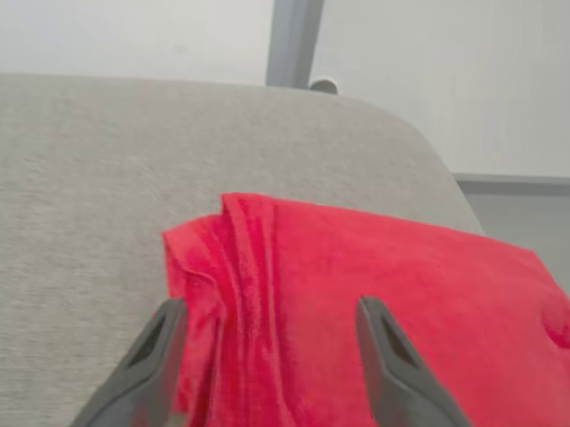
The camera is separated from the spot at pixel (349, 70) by 0.610 m.
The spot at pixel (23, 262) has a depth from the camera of 0.205 m.
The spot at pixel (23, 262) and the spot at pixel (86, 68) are 0.351 m apart.
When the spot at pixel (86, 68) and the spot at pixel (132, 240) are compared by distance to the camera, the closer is the spot at pixel (132, 240).
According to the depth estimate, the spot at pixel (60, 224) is 0.228 m from the camera.
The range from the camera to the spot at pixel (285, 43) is 0.529 m.
